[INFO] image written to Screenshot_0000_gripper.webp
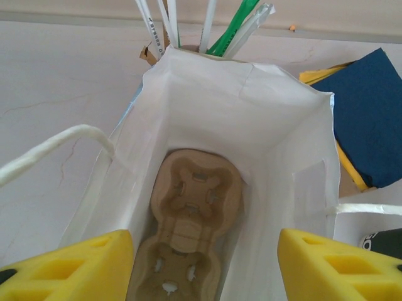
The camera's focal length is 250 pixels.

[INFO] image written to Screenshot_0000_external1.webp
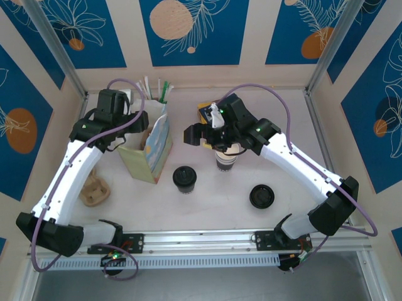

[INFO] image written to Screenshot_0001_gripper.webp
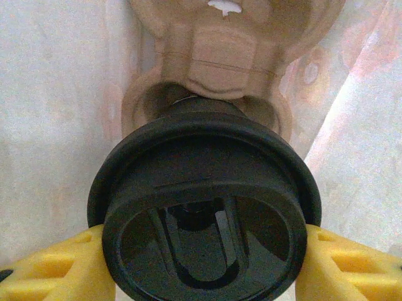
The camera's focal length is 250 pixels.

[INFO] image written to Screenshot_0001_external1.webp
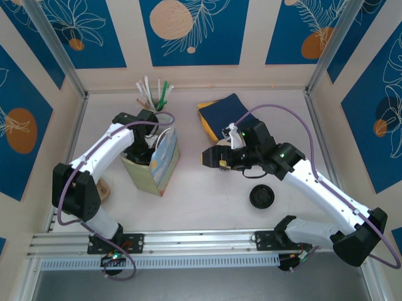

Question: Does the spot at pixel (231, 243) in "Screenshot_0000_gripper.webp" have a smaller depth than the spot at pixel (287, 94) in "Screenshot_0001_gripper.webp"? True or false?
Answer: False.

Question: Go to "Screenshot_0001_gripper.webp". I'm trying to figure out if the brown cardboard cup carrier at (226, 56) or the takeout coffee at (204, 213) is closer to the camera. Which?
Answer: The takeout coffee.

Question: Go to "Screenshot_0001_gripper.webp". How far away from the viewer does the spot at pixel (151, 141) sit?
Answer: 82 mm.

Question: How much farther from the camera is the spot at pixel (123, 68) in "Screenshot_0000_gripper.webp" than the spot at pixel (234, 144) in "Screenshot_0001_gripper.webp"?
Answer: 364 mm.

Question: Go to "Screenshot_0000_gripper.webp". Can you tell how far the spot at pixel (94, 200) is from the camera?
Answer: 127 mm.

